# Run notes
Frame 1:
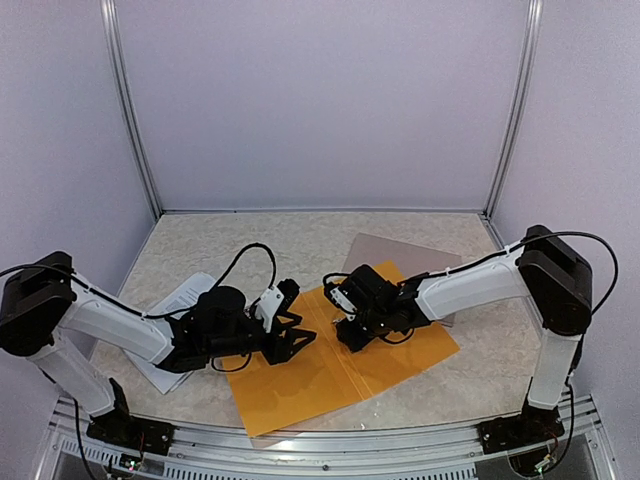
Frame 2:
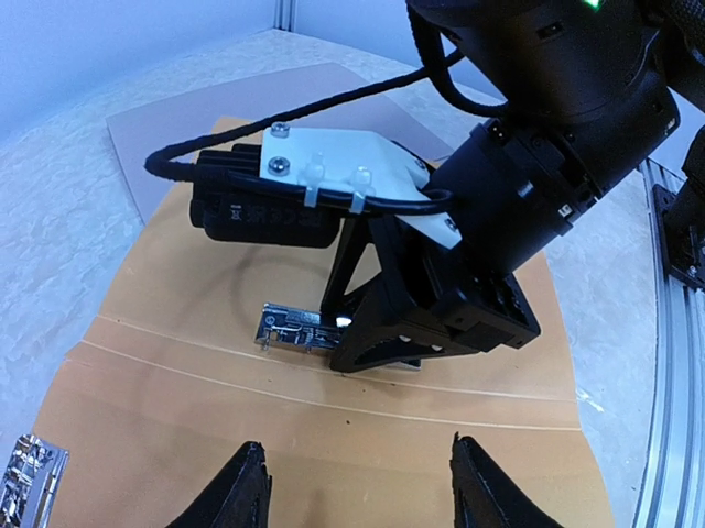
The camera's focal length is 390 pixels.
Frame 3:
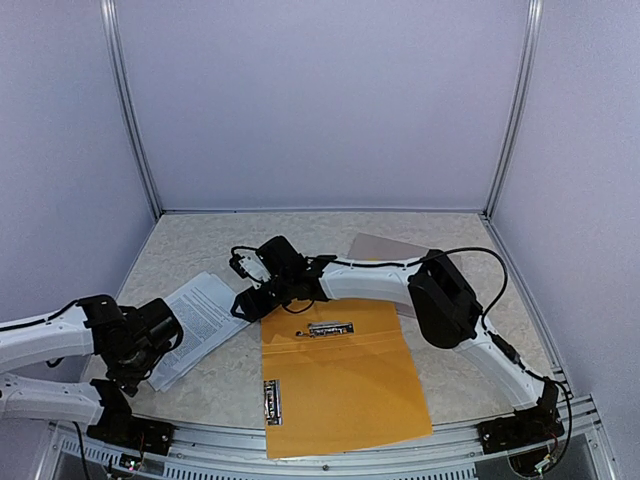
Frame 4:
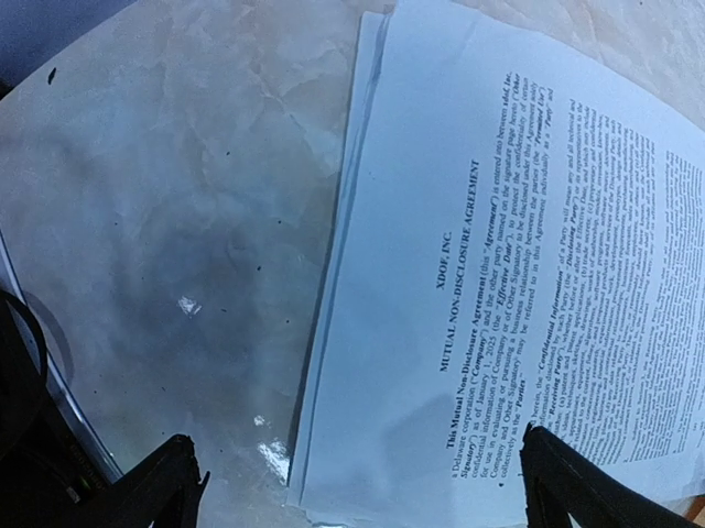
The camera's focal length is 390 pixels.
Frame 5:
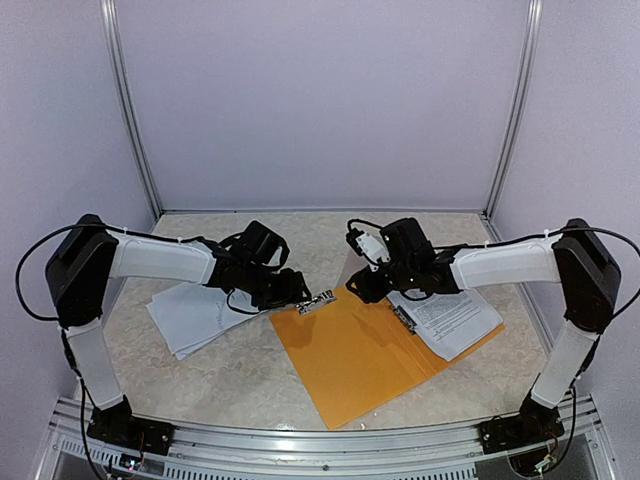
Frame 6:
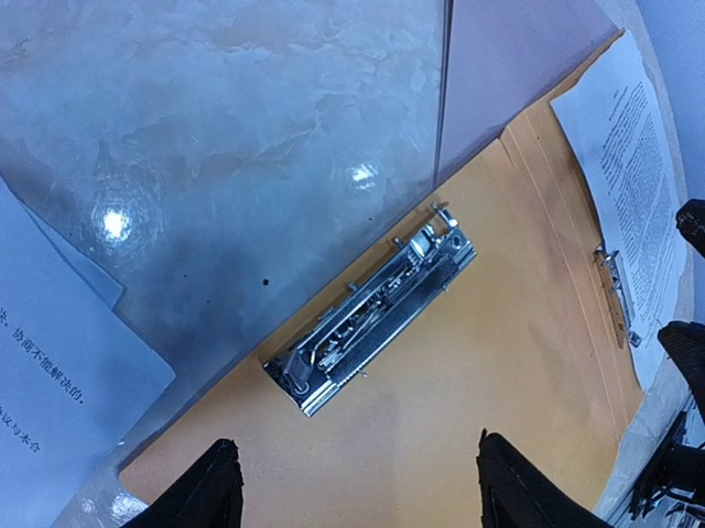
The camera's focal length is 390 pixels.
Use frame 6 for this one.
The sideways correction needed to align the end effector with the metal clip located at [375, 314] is 0.7 centimeters right.
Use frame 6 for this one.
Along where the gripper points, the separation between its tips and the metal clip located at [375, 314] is 5.9 centimeters.
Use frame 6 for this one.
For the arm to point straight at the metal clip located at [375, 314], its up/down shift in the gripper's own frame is 0.7 centimeters up.
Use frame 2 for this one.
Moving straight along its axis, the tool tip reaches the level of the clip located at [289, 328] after 11.6 centimeters.
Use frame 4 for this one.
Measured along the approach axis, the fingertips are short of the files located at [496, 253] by 6.3 centimeters.
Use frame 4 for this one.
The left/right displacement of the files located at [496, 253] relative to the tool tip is 5.2 centimeters right.
